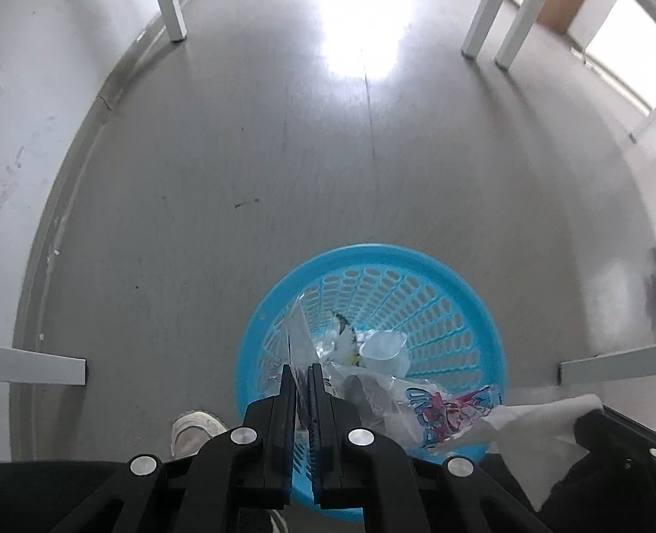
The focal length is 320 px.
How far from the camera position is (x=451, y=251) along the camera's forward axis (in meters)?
0.600

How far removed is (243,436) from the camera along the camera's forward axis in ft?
0.242

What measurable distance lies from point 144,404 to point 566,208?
108.8 cm

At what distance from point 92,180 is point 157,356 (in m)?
0.466

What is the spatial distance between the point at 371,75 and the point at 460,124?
0.275 metres

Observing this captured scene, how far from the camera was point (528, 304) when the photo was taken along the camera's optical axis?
0.580 metres

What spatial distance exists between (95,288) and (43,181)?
0.286 meters

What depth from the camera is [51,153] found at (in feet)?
1.562

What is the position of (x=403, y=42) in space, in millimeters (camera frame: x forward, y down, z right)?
(867, -765, 270)

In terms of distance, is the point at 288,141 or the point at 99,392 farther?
the point at 288,141

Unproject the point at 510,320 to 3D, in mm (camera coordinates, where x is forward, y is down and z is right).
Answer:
(563, 99, 370)

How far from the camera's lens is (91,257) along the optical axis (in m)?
0.524

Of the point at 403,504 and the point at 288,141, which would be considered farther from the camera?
the point at 288,141

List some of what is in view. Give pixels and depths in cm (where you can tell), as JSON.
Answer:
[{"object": "white shoe", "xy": [198, 427], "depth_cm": 38.9}, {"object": "printed red-and-blue wrapper", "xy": [442, 407]}, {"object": "grey floor", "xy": [243, 173], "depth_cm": 61.6}, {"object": "towel", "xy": [540, 423]}, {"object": "white paper cup", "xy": [381, 350], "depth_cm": 43.7}, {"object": "clear plastic bag", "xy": [378, 397]}]

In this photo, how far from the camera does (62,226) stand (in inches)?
20.98

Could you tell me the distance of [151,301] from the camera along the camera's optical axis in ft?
1.671

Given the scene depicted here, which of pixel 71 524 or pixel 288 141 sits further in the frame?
pixel 288 141

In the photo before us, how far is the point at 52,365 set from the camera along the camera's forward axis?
0.349 metres
